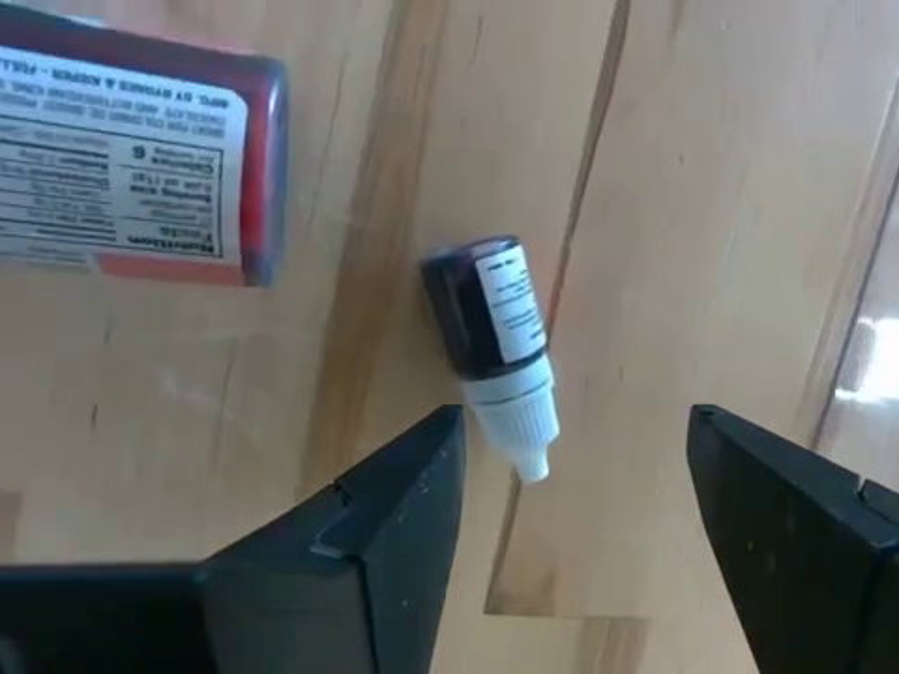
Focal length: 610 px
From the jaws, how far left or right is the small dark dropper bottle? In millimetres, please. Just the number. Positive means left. 18
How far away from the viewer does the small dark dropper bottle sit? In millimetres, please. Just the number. 111
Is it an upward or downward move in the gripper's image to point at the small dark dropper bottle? up
